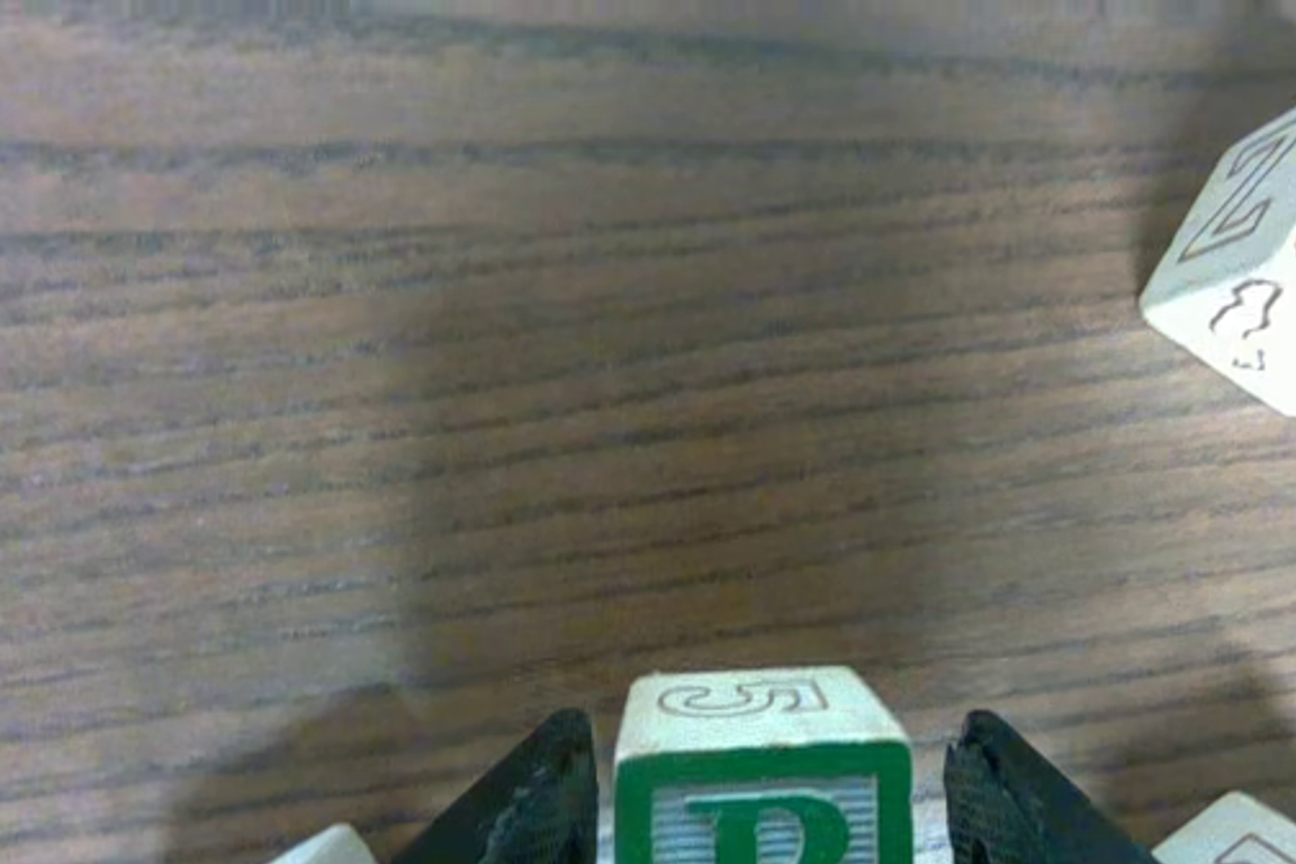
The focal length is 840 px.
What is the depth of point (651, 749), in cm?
7.6
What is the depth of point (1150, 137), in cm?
12.0
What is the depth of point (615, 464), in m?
0.112
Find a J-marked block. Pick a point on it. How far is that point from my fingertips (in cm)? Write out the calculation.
Where the fingertips would meet: at (759, 760), depth ≈ 9.5 cm
J-marked block: at (765, 754), depth ≈ 7.5 cm
Forward = object depth - fingertip depth = 7.5 - 9.5 = -2.0 cm
Right of the fingertips ≈ 0.1 cm
Down from the fingertips ≈ -0.7 cm
Straight-line distance = √(forward² + right² + down²) = √((-2.0)² + 0.1² + (-0.7)²) = 2.1 cm
